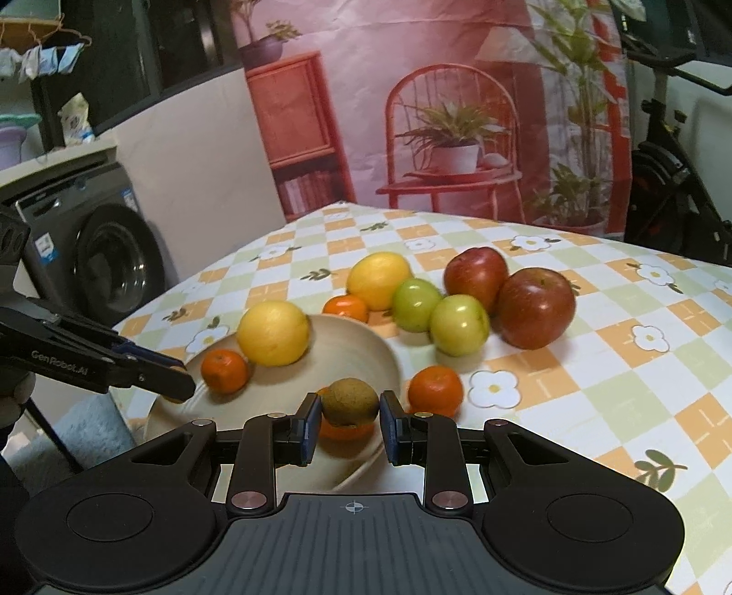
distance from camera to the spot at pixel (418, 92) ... 77 cm
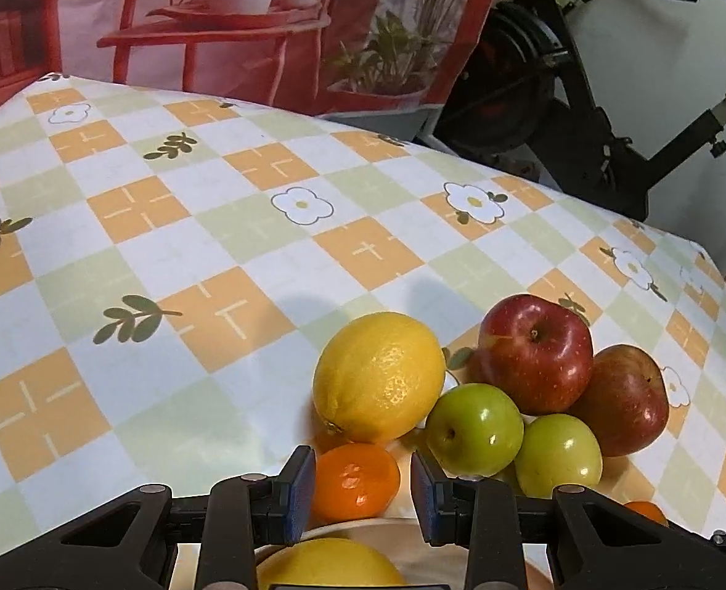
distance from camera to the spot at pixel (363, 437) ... 18 cm
